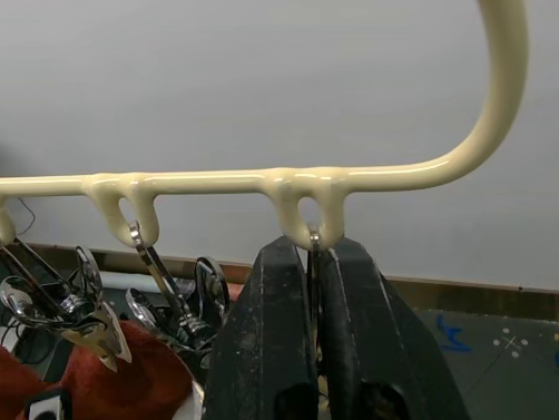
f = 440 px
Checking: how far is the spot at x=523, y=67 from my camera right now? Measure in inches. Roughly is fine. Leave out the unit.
3
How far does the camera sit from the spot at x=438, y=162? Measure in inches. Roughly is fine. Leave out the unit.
3
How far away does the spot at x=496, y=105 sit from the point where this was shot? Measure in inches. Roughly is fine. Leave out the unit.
3
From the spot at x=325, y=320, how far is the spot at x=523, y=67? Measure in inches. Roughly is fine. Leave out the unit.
2
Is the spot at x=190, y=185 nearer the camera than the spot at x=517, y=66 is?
nope
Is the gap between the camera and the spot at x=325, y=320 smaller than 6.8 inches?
yep
